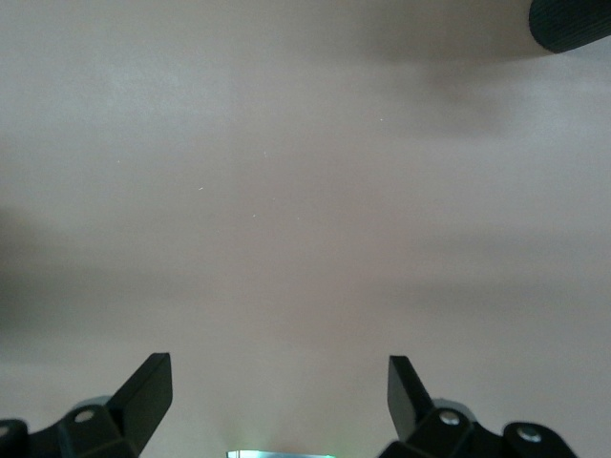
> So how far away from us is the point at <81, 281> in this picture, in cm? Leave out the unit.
60.2
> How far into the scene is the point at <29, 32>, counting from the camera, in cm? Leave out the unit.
51.9
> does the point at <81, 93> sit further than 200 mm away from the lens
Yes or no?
yes
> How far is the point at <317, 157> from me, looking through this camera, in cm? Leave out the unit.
54.1
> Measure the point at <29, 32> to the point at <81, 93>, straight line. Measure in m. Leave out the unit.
0.102
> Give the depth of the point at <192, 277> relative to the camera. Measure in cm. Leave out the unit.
59.2
